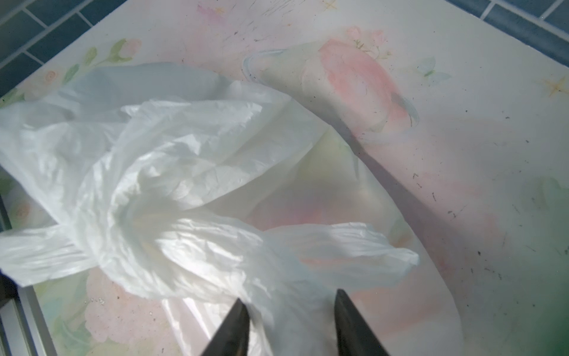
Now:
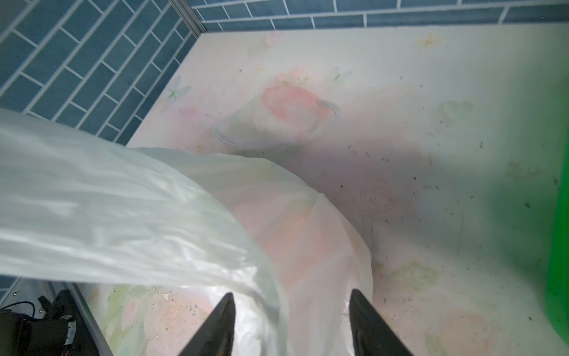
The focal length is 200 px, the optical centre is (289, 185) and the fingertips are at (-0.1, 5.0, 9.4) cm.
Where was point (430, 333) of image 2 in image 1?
out of view
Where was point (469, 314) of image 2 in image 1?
out of view
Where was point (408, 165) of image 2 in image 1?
[477, 234]
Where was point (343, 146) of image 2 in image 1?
[407, 171]
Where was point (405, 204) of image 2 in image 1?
[457, 278]
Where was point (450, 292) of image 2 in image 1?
out of view
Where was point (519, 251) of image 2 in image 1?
out of view
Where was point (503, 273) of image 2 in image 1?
out of view
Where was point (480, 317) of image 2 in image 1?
out of view
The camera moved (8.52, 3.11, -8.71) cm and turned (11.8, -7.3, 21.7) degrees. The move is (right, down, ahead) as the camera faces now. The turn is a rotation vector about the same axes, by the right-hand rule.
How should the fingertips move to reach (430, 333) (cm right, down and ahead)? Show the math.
Same point in image 1: out of view, so can't triangulate
Estimated depth ≈ 20.9 cm
Right of the camera ≈ 14.8 cm
Down from the camera ≈ 14.5 cm
From the fingertips = (right, down, depth) - fingertips = (14.8, 14.5, 20.9) - (-0.1, 5.0, 9.4) = (14.9, 9.5, 11.5) cm
Between the fingers? no
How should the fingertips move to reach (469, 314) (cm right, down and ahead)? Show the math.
Same point in image 1: out of view, so can't triangulate
Estimated depth ≈ 20.4 cm
Right of the camera ≈ 18.5 cm
Down from the camera ≈ 12.3 cm
From the fingertips = (right, down, depth) - fingertips = (18.5, 12.3, 20.4) - (-0.1, 5.0, 9.4) = (18.6, 7.3, 11.0) cm
Between the fingers? no
